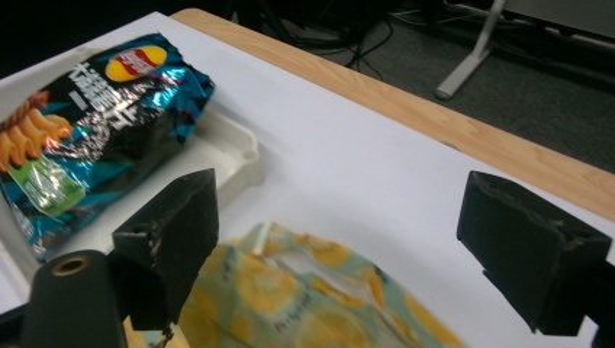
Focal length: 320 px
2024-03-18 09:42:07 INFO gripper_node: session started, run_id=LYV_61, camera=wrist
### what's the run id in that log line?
LYV_61

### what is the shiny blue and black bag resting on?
the shiny blue and black bag is lying in a white tray on the table.

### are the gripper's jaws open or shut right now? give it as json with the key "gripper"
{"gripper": "open"}

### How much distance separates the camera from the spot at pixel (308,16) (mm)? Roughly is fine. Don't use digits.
One thousand five hundred forty millimetres

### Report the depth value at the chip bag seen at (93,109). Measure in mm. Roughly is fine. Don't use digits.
Two hundred seventy-eight millimetres

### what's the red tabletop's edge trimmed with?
the tabletop is white, with wood-look trim

